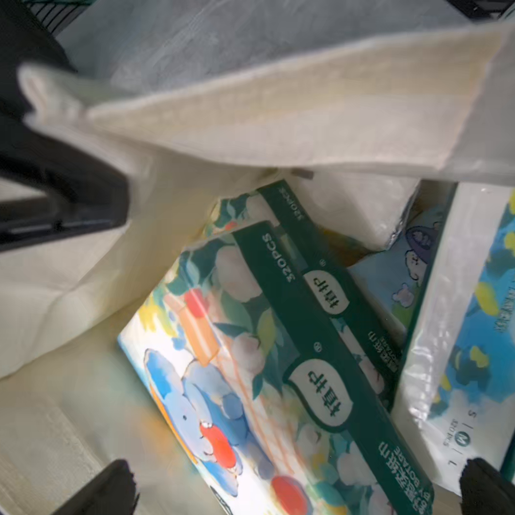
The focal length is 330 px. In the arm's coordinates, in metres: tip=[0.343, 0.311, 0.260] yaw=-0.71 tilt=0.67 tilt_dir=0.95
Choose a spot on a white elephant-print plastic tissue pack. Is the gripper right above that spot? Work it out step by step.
White elephant-print plastic tissue pack: pixel (258, 396)
Going straight down, the gripper lands at: (298, 449)
Offset right in the image ≈ -0.015 m
Offset up in the image ≈ 0.019 m
Image right, in the arm's axes = (cos(yaw), sin(yaw)) = (cos(-0.71), sin(-0.71)) = (0.758, -0.652)
Image up, in the arm's axes = (-sin(yaw), cos(yaw)) = (0.652, 0.758)
Move = offset right × image right + offset up × image up = -0.015 × (0.758, -0.652) + 0.019 × (0.652, 0.758) = (0.001, 0.024) m
Goal = tip + move = (0.343, 0.311) + (0.001, 0.024) = (0.344, 0.335) m
Length of the move = √(0.001² + 0.024²) = 0.024 m
Lined up (within 0.02 m)? 0.024 ≥ 0.02, so no
